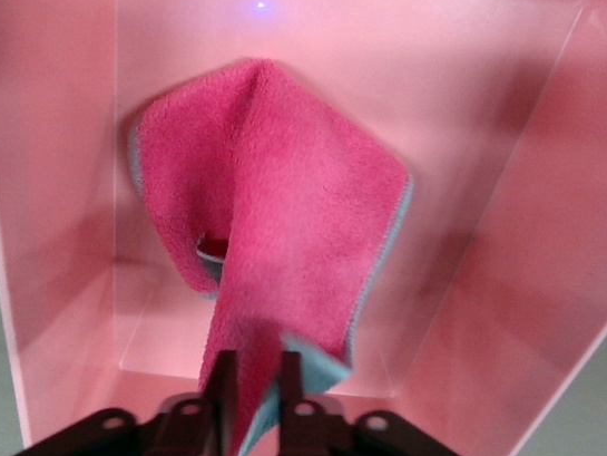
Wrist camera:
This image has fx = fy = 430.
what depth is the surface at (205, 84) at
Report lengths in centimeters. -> 20.8 centimeters
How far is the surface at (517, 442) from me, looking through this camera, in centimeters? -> 21.7 centimeters
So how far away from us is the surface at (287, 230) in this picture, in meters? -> 0.188 meters
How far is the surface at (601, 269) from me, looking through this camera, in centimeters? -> 18.3 centimeters
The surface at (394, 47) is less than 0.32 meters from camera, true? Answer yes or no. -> Yes
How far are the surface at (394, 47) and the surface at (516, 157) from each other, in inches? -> 3.7 inches
